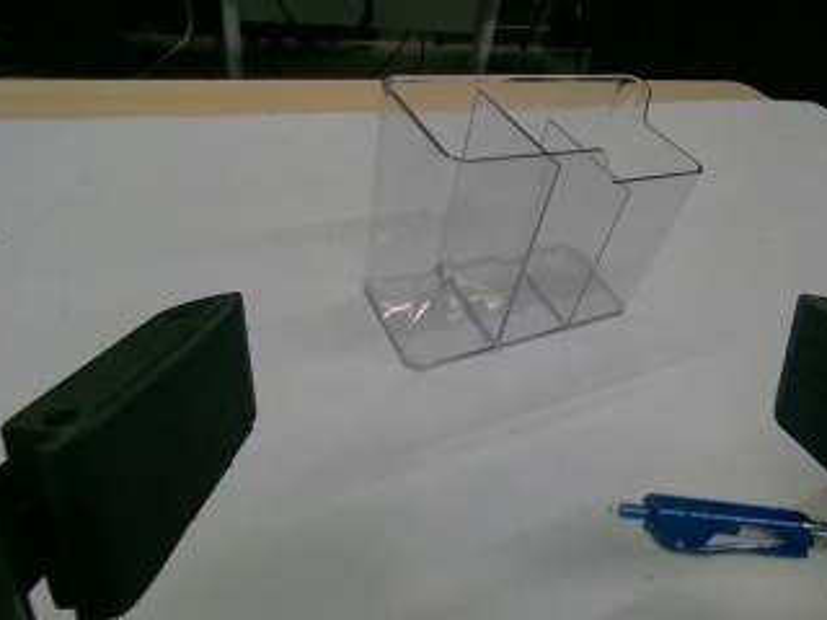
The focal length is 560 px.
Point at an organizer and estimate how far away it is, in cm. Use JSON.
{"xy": [533, 182], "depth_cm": 18.9}
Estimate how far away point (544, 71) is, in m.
2.140
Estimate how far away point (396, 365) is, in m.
0.237
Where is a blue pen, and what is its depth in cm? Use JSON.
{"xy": [696, 525], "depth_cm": 15.7}
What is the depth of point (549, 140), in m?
0.256
